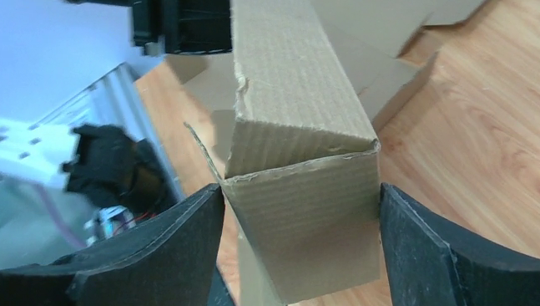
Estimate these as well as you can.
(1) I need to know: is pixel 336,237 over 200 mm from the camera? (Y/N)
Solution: N
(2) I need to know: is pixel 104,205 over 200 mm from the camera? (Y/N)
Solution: Y
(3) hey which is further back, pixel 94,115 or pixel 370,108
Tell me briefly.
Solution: Pixel 94,115 is further.
